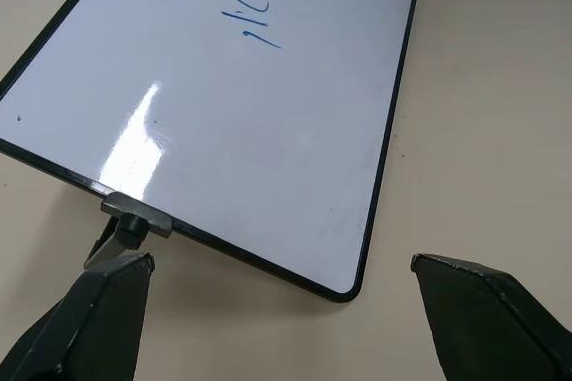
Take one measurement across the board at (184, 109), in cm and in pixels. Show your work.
Actual span ≈ 18.6 cm
Edge pixels: (6, 76), (386, 148)
Span in the image = √((386 - 6)² + (148 - 76)²) = 387 px
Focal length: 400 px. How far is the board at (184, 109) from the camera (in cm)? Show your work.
Distance = focal length × actual span / span in the image = 400 × 18.6 / 387 = 19.2 cm
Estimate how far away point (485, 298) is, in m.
0.07
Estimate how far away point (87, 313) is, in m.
0.07
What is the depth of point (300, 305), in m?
0.20
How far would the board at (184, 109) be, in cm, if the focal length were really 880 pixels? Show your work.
Distance = focal length × actual span / span in the image = 880 × 18.6 / 387 = 42.3 cm
